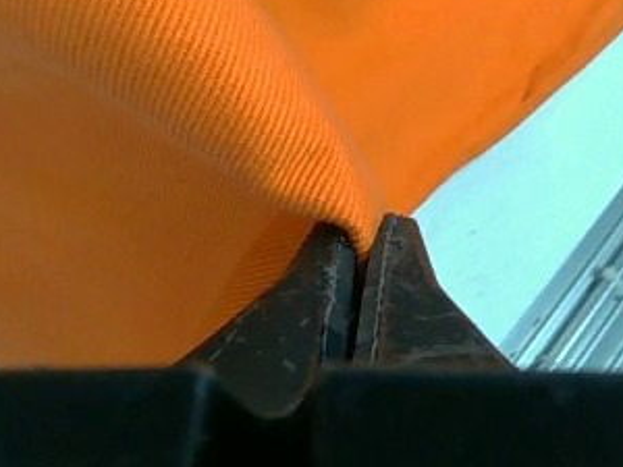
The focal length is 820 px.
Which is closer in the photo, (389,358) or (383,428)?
(383,428)

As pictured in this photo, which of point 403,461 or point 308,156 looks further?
point 308,156

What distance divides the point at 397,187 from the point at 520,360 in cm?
15.8

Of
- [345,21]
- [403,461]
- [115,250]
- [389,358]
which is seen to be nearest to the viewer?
[403,461]

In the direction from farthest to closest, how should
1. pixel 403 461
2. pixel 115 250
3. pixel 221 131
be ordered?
pixel 115 250
pixel 221 131
pixel 403 461

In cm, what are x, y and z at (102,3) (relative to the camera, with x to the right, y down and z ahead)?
(-3.0, -3.3, 11.8)

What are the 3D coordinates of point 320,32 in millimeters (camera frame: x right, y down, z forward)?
(5, -96, 382)

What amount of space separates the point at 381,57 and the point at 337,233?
11.17 inches

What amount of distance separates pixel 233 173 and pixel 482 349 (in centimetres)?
5.9

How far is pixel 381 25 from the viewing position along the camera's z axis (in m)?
0.399

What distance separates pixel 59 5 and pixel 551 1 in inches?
14.86

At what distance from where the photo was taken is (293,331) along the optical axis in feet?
0.305

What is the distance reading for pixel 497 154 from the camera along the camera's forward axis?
46.6cm

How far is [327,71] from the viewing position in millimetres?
386

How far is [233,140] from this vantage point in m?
0.126

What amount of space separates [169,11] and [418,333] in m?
0.061

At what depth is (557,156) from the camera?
49.1 centimetres

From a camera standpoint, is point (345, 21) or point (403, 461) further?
point (345, 21)

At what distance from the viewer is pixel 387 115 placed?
1.334 ft

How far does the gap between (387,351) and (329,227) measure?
0.051 m

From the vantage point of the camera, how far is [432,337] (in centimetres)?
8.9

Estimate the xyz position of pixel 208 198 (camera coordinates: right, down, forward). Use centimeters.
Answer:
(-1.9, -0.7, 16.1)

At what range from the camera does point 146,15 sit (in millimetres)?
119
